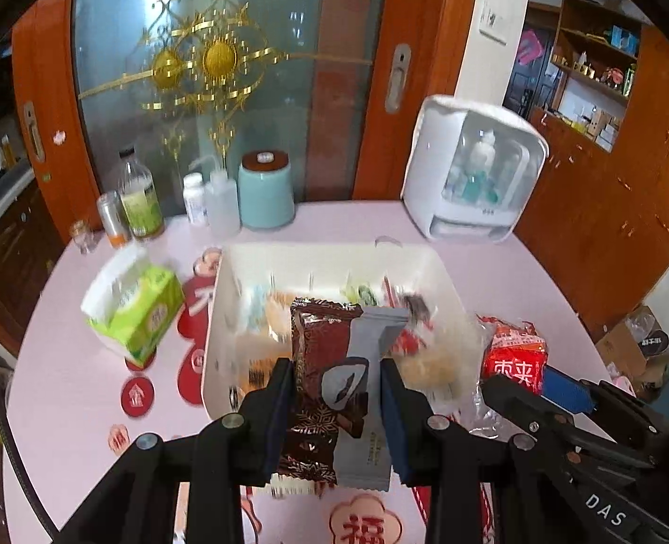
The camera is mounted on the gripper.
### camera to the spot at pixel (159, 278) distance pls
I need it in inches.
roughly 14.2 inches

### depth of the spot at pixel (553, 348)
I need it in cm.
roughly 43.3 centimetres

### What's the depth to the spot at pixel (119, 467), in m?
roughly 0.048 metres

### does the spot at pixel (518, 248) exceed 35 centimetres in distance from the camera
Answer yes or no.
yes

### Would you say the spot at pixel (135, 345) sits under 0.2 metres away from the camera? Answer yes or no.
no

